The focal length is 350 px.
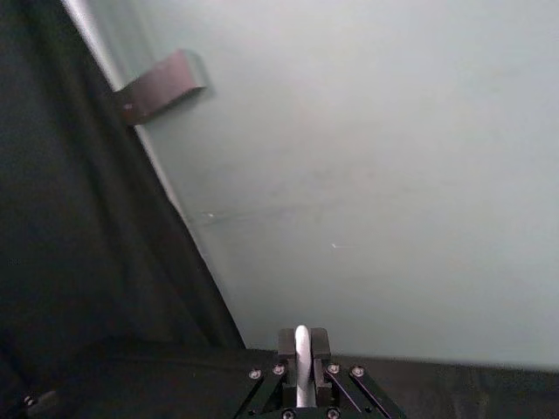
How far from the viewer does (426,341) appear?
768 millimetres

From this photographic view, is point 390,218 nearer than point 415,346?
Yes

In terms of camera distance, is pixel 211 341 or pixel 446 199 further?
pixel 211 341

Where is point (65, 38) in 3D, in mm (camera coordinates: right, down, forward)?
(-511, -412, 816)

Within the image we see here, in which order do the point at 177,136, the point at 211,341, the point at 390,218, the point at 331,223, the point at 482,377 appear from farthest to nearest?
the point at 211,341
the point at 177,136
the point at 331,223
the point at 390,218
the point at 482,377

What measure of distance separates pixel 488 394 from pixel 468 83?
0.448m

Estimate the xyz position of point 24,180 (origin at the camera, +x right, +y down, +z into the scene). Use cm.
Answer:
(-58.0, -6.9, 77.5)

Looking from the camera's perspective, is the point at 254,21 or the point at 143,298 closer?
the point at 254,21

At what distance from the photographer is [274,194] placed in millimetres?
805

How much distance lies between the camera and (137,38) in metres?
0.806

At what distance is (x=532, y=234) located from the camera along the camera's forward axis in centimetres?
58.7

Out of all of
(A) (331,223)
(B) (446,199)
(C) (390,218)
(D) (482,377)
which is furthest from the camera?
(A) (331,223)

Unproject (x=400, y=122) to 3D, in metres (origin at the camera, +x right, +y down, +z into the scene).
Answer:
(0.218, -0.158, 0.616)

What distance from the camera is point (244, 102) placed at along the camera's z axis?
0.747 meters

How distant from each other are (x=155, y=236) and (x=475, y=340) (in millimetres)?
807

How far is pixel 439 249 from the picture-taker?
2.207 ft

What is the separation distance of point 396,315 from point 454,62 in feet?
1.743

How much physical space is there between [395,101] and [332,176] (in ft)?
0.628

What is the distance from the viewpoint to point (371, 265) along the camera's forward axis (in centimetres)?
75.8

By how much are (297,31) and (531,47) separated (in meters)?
0.374

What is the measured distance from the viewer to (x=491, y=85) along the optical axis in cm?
53.3

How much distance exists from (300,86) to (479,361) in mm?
688

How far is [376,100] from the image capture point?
62.1cm
